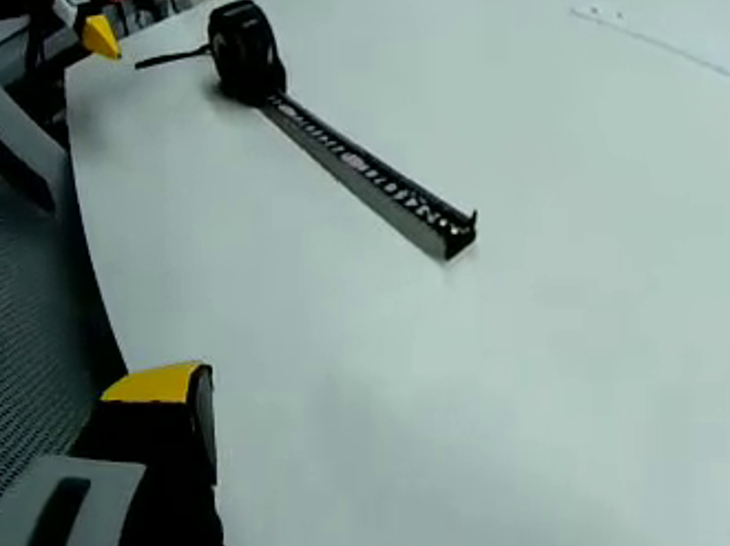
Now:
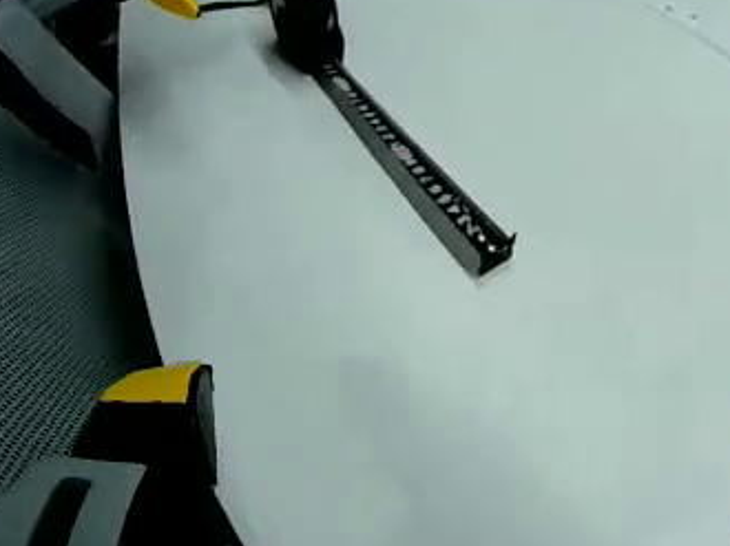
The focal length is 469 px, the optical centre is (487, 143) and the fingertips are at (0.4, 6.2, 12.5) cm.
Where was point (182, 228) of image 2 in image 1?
[142, 254]
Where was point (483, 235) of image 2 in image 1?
[444, 220]
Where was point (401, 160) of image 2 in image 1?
[353, 167]
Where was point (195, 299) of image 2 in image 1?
[161, 317]
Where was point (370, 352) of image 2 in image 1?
[345, 350]
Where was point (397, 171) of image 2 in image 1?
[350, 178]
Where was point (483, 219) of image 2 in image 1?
[442, 206]
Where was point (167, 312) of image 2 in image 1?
[133, 333]
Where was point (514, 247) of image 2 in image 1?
[476, 227]
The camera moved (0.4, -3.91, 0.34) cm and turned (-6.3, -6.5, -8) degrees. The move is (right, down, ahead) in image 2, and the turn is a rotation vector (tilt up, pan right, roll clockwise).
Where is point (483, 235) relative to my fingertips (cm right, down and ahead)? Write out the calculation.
In image 1: (444, 220)
Lens distortion: small
Corrected for the turn = (444, 220) rotated by (6.3, 6.5, 8) degrees = (491, 165)
Shift in y = 165 - 235 = -70 px
Pixels from centre = 165 - 143 = 22 px
Depth = (focal length * move down - pixels from centre * move ahead) / shift = (469 * (-3.91) - 22 * 0.34) / (-70) = (-1833.79 - 7.48) / (-70) = -1841.27 / (-70) = 26.3 cm
Right of the camera = (x - centre x) * depth / focal length = (483 - 487) * 26.3 / 469 = -0.2 cm
Down from the camera = (y - centre y) * depth / focal length = (235 - 143) * 26.3 / 469 = 5.2 cm
Offset = (right, down, depth) - fingertips = (-0.2, 5.2, 26.3) - (0.4, 6.2, 12.5) = (-0.6, -1.0, 13.8) cm
Between the fingers? no
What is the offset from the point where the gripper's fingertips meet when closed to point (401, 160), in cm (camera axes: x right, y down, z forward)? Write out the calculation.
In image 1: (353, 167)
Lens distortion: small
Corrected for the turn = (353, 167) rotated by (6.3, 6.5, 8) degrees = (410, 101)
Shift in y = 101 - 160 = -59 px
Pixels from centre = 101 - 143 = -42 px
Depth = (focal length * move down - pixels from centre * move ahead) / shift = (469 * (-3.91) - (-42) * 0.34) / (-59) = (-1833.79 - (-14.28)) / (-59) = -1819.51 / (-59) = 30.8 cm
Right of the camera = (x - centre x) * depth / focal length = (401 - 487) * 30.8 / 469 = -5.6 cm
Down from the camera = (y - centre y) * depth / focal length = (160 - 143) * 30.8 / 469 = 1.1 cm
Offset = (right, down, depth) - fingertips = (-5.6, 1.1, 30.8) - (0.4, 6.2, 12.5) = (-6.0, -5.1, 18.3) cm
Between the fingers? no
